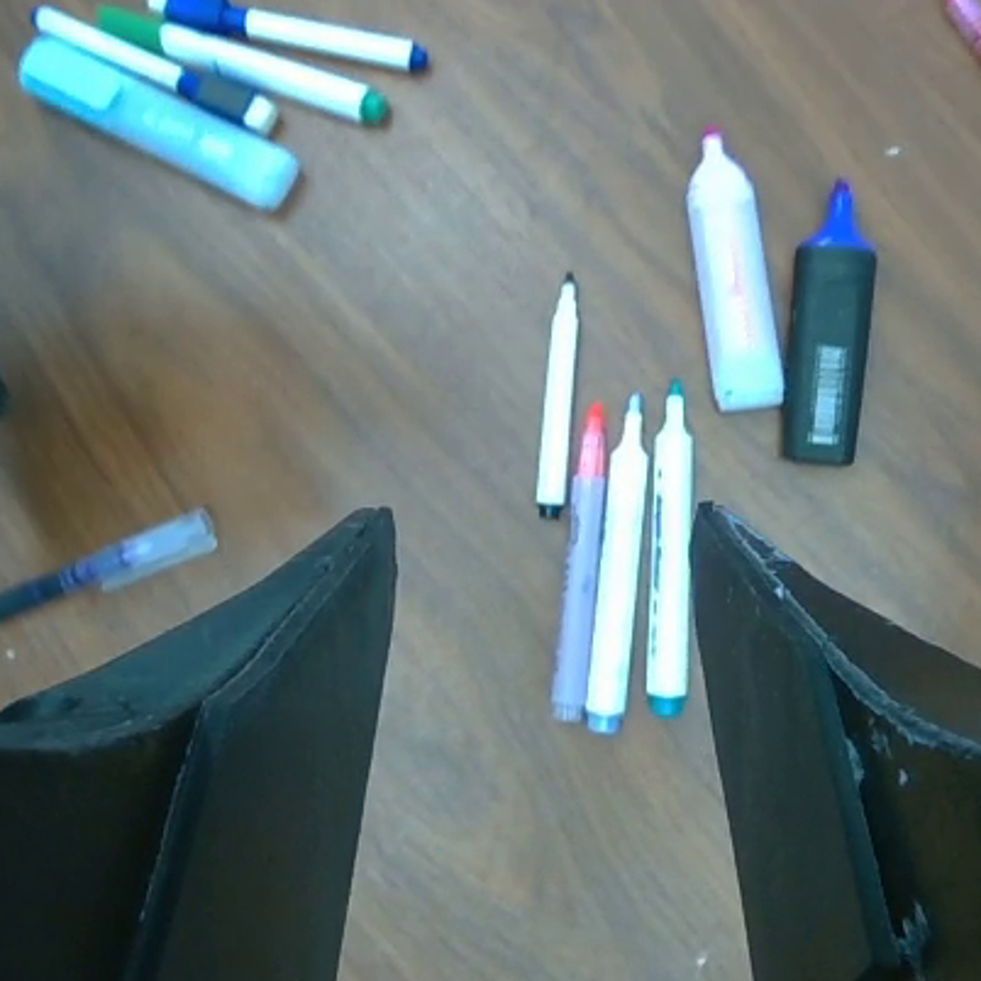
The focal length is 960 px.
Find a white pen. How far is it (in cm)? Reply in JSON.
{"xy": [630, 464], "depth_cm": 32.7}
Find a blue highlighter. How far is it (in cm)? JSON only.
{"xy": [835, 262], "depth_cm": 32.4}
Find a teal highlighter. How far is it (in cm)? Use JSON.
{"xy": [67, 79], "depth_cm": 35.9}
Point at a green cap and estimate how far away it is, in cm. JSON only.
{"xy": [142, 30], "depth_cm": 36.8}
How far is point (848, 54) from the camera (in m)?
0.35
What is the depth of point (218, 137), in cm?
35.3
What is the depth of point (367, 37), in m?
0.36
